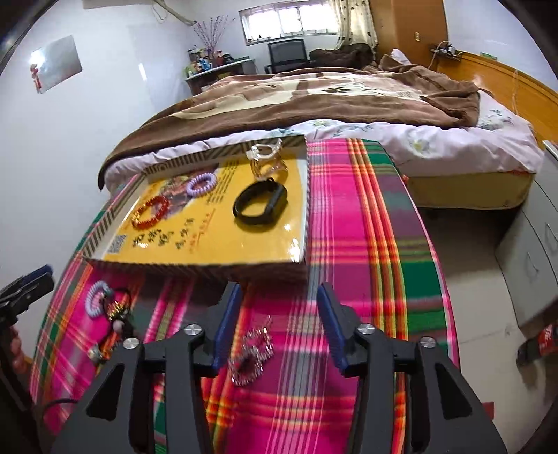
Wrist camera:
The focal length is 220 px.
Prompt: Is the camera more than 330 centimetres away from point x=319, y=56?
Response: No.

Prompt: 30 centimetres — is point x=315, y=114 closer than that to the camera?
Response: No.

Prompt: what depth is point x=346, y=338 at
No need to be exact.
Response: 7 centimetres.

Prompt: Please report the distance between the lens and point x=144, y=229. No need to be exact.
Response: 27 centimetres.

